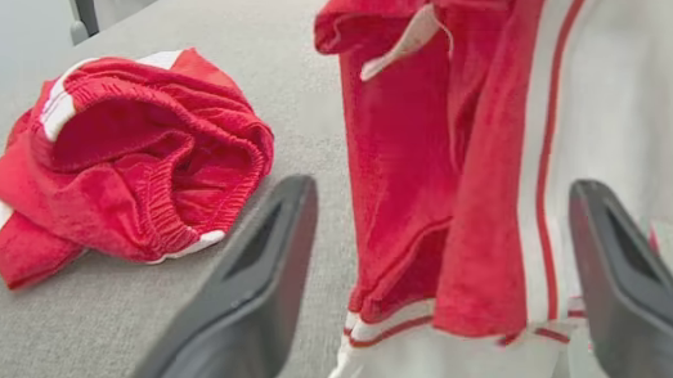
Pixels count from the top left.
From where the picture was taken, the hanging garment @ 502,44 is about 15.7 cm away.
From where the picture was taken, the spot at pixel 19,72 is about 115.4 cm away.
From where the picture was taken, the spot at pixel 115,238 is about 35.9 cm away.
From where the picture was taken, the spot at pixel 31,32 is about 120.6 cm away.
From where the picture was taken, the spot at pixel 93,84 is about 36.4 cm away.
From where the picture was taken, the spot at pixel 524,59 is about 15.5 cm away.
